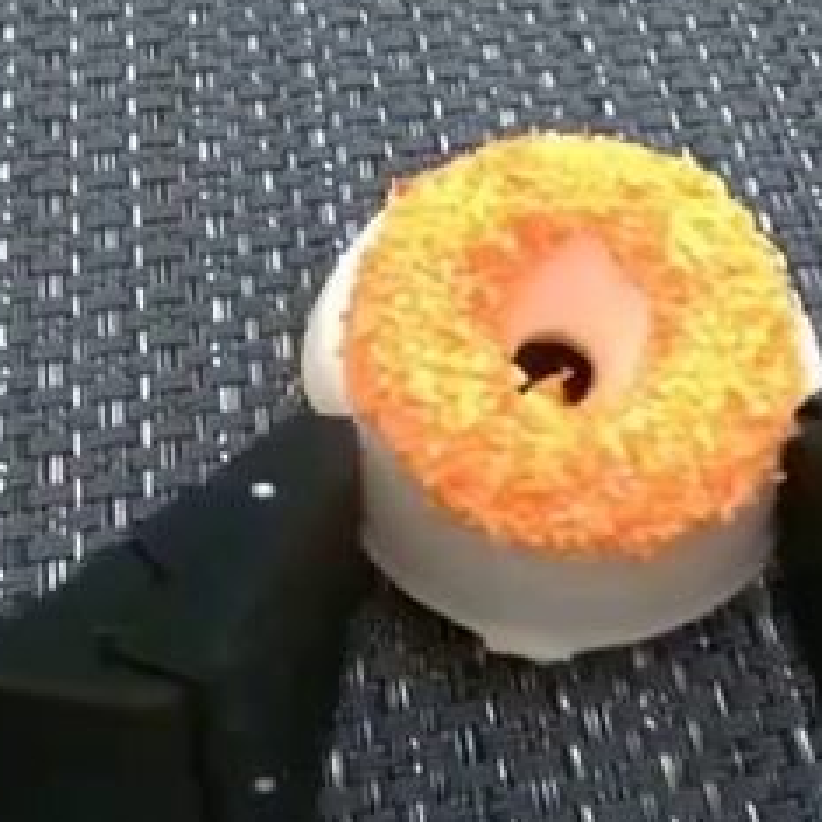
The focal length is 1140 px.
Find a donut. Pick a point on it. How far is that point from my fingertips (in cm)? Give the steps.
Where the fingertips would meet: pixel (566, 442), depth ≈ 10.9 cm
Donut: pixel (564, 358), depth ≈ 10.3 cm
Forward = object depth - fingertip depth = 10.3 - 10.9 = -0.6 cm
Right of the fingertips ≈ -0.1 cm
Down from the fingertips ≈ -0.9 cm
Total distance = √(forward² + right² + down²) = √((-0.6)² + (-0.1)² + (-0.9)²) = 1.1 cm
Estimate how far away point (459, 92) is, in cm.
13.9
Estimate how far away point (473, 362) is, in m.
0.096
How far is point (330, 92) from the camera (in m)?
0.138
